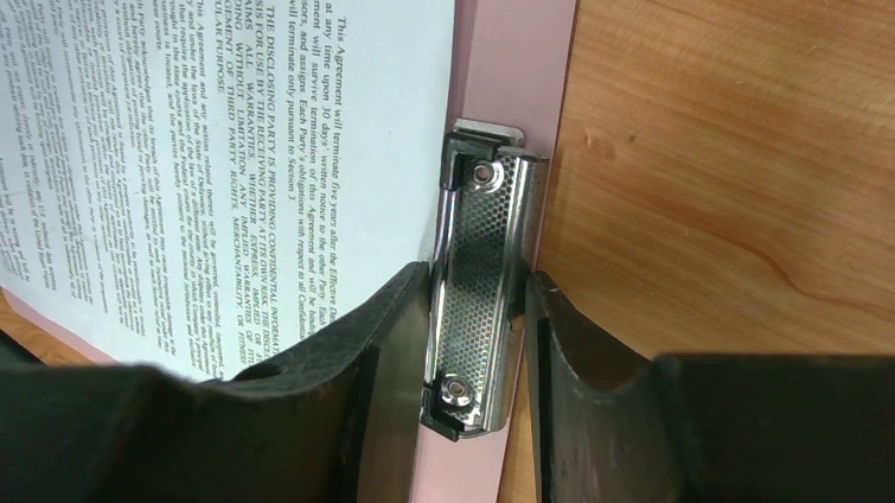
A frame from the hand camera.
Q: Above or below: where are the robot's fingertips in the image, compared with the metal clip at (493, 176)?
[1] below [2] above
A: [1] below
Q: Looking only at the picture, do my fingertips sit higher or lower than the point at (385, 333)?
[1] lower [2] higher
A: [2] higher
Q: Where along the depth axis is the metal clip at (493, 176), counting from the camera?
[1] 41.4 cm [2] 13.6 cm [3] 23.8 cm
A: [2] 13.6 cm
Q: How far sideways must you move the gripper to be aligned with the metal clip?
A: 0.5 cm to the right
